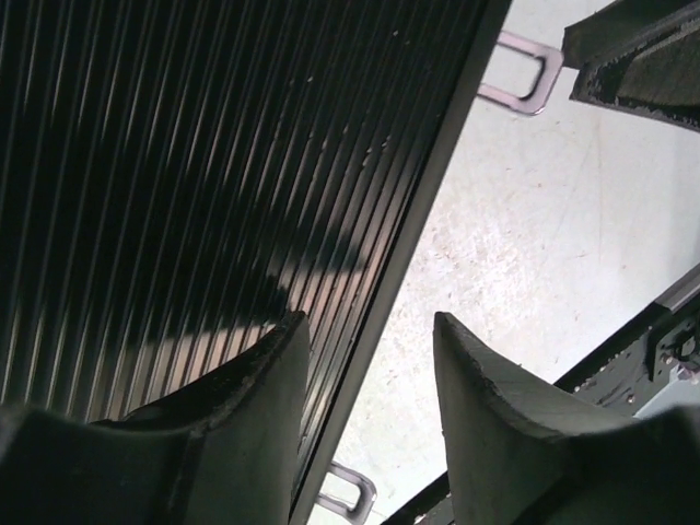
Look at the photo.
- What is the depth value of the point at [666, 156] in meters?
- Roughly 0.334 m.
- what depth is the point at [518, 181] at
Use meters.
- I'd say 0.271 m.
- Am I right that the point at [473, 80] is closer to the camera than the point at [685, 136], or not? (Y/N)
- Y
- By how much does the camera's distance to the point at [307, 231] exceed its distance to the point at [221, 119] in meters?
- Approximately 0.024 m.
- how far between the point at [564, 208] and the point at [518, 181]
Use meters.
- My estimate is 0.053 m.
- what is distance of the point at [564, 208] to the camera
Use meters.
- About 0.301 m.
